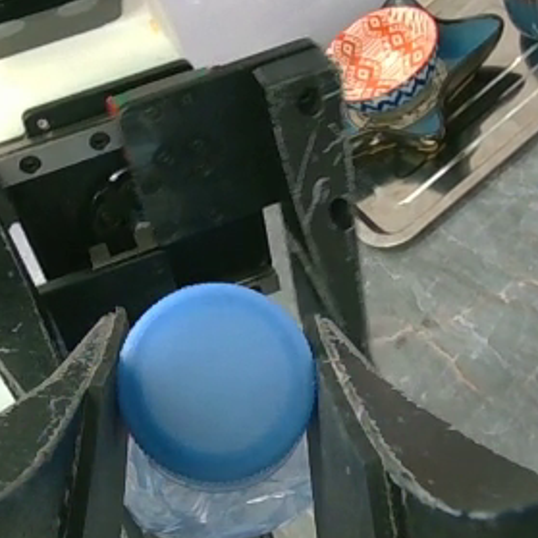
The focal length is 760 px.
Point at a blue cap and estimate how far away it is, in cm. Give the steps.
Location: (216, 363)
Endpoints: (216, 284), (216, 483)
Span in pixels = 483 - 284 = 199 px
Real span ≈ 3.1 cm
Distance from the camera = focal length * real span / span in pixels = 760 * 3.1 / 199 = 11.8 cm
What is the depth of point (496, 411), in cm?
51.8
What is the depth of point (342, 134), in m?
0.205
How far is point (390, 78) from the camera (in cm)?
69.4
